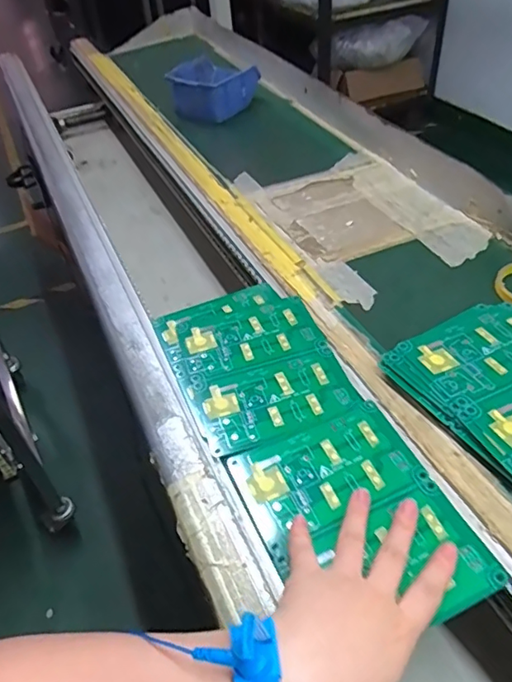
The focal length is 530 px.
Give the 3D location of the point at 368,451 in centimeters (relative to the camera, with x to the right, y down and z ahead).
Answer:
(9.0, 8.8, 42.4)

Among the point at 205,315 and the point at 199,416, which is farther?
the point at 205,315

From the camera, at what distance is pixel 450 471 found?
1.334 ft

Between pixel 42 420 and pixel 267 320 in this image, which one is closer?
pixel 267 320

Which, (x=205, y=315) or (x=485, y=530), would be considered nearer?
(x=485, y=530)

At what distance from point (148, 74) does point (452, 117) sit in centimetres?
162.7

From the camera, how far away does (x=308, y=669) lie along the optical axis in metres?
0.267

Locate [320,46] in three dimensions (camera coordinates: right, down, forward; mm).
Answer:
(253, -1148, 2065)

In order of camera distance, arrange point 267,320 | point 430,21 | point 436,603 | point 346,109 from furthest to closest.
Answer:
point 430,21
point 346,109
point 267,320
point 436,603

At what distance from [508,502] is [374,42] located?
2.101 m

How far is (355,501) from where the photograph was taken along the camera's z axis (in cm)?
38.5

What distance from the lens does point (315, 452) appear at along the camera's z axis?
42.6 cm

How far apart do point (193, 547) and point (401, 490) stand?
160 millimetres

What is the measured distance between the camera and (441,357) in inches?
18.18

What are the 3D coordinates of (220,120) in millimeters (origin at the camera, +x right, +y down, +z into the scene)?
(-61, -381, 915)

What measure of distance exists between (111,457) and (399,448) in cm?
126.7

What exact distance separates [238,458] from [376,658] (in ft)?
0.586

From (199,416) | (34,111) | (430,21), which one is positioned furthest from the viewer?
(430,21)

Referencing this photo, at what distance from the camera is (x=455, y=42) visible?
2.156 metres

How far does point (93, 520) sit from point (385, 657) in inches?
50.92

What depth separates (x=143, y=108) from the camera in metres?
0.986

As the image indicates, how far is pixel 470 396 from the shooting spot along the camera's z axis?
42.8 cm

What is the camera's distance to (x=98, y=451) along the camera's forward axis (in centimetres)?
154.7
